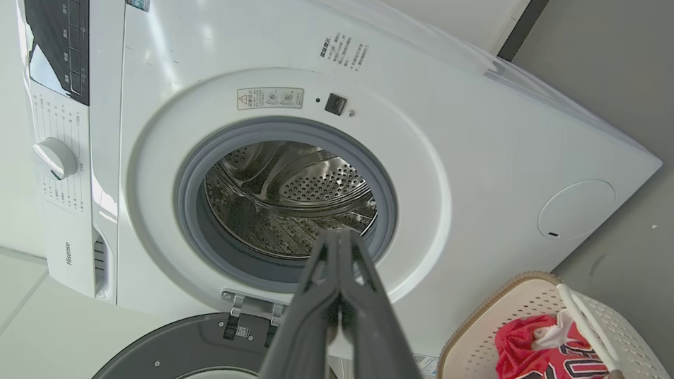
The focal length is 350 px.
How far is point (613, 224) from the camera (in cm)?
54.5
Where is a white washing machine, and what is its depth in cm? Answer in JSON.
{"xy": [263, 113], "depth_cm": 44.1}
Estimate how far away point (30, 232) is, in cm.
131.9
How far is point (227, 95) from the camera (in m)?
0.42
